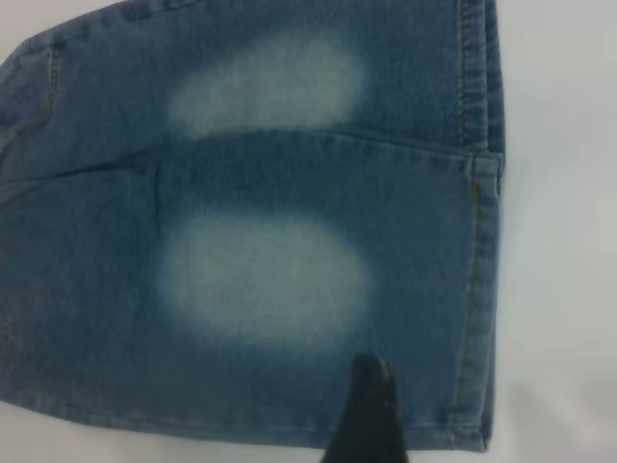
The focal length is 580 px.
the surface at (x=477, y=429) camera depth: 35.8 centimeters
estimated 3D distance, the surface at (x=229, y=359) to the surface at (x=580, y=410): 22.6 centimeters
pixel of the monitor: Not in the image
